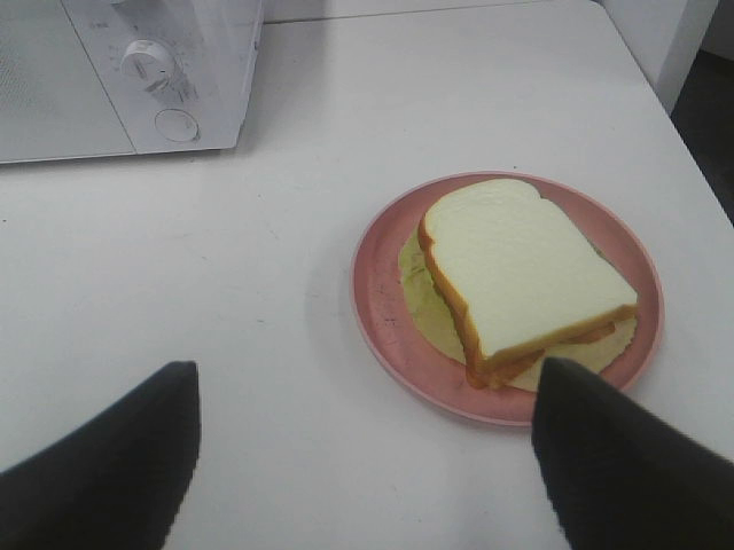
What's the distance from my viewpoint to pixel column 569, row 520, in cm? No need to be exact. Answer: around 11 cm
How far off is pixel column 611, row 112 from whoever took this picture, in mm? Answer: around 548 mm
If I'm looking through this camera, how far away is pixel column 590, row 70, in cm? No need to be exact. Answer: around 59 cm
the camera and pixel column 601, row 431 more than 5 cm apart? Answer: yep
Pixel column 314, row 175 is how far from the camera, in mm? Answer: around 517 mm
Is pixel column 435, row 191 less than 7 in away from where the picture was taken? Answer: nope
